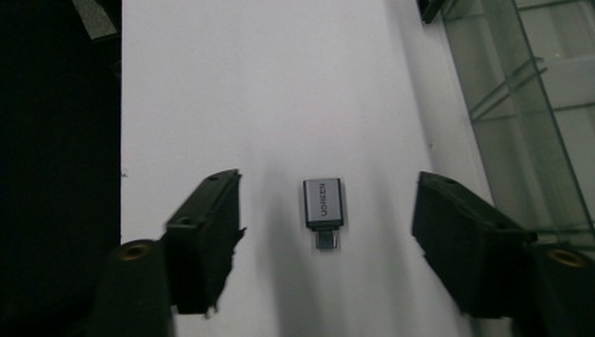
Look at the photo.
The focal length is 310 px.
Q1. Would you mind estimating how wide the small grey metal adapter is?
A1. Looks like 13 millimetres.

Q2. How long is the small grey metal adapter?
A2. My estimate is 26 millimetres.

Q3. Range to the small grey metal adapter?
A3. That's 116 millimetres.

